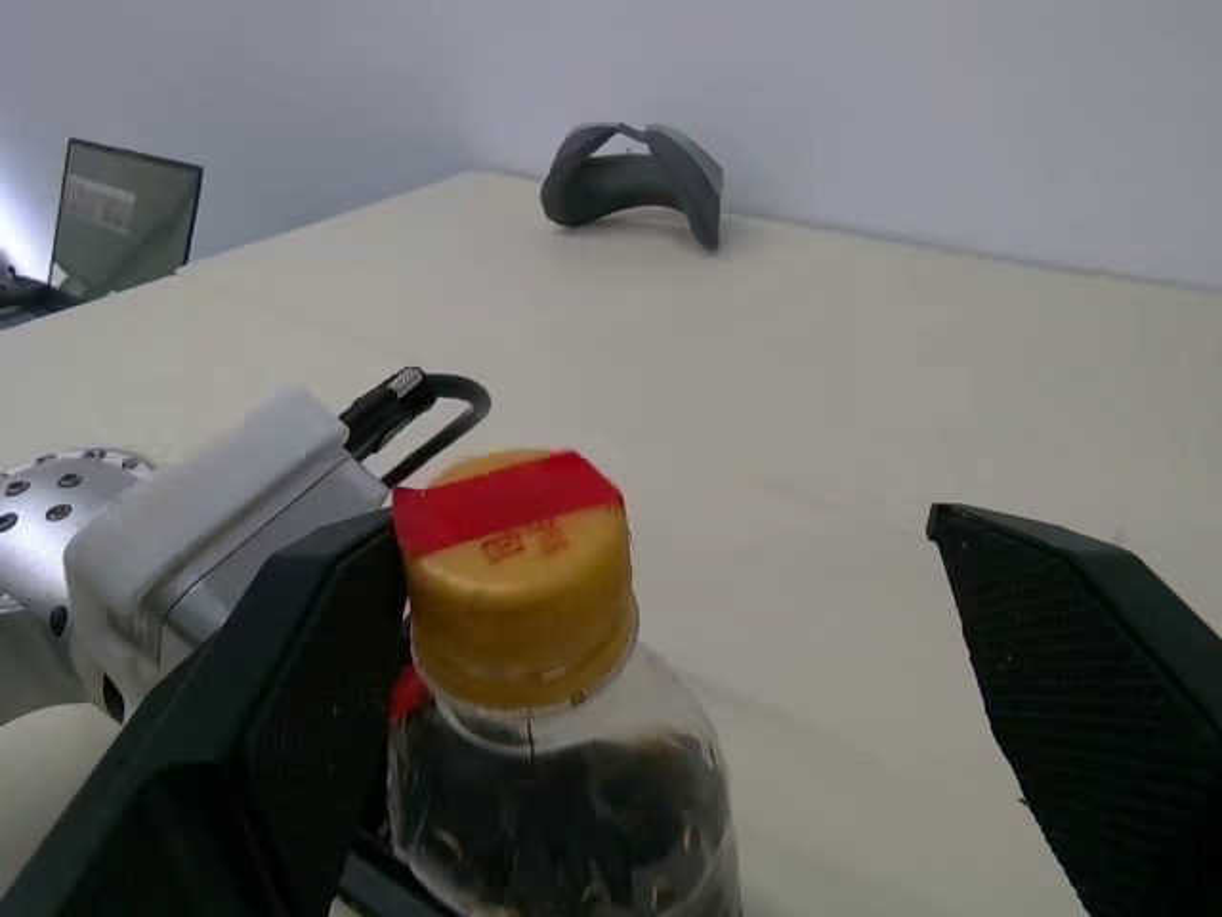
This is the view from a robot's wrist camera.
**Question:** If this photo were turned upside down, which would then appear higher in it: the yellow cap at column 524, row 612 or the bottle at column 558, row 774? Answer in JSON.
**Answer:** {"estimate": "the bottle"}

**Question:** If you index the photo as a matrix with rows counted from the top, does the bottle at column 558, row 774 sit in an earlier row than the yellow cap at column 524, row 612? Answer in JSON.
**Answer:** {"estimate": "no"}

